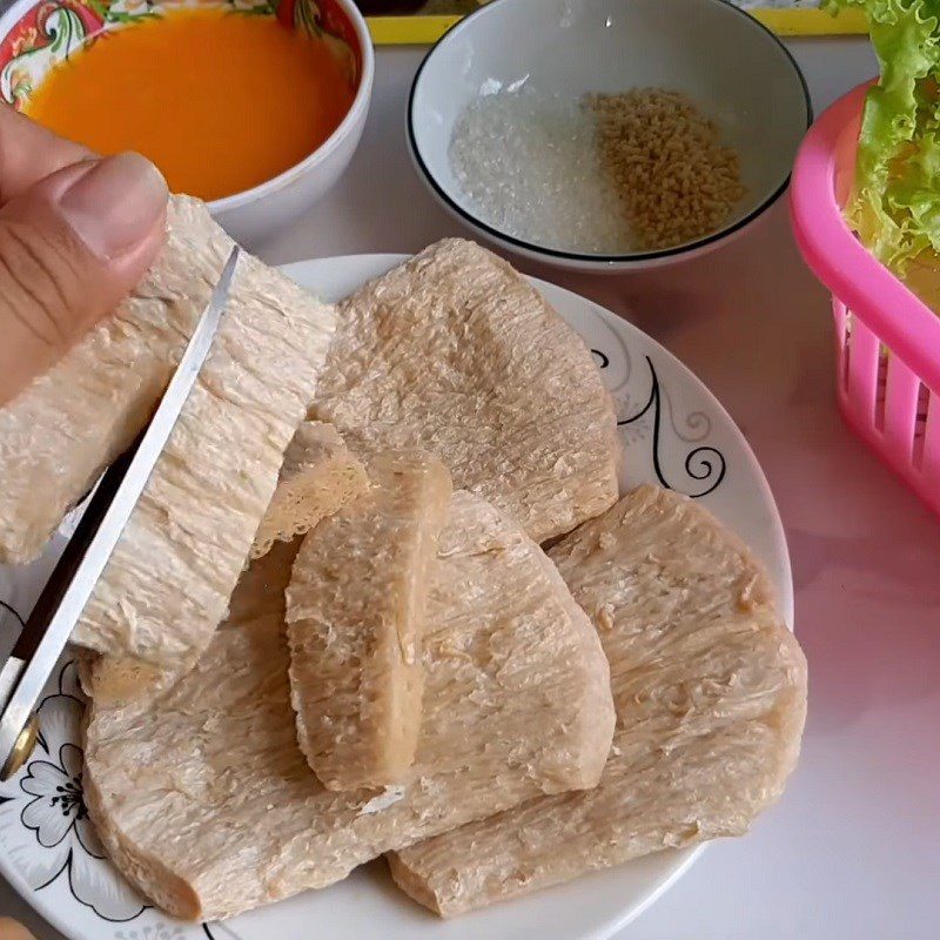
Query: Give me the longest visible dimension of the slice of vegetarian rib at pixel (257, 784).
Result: Estimated 3.7 in.
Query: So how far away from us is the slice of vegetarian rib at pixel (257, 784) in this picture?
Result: Depth: 11.3 in.
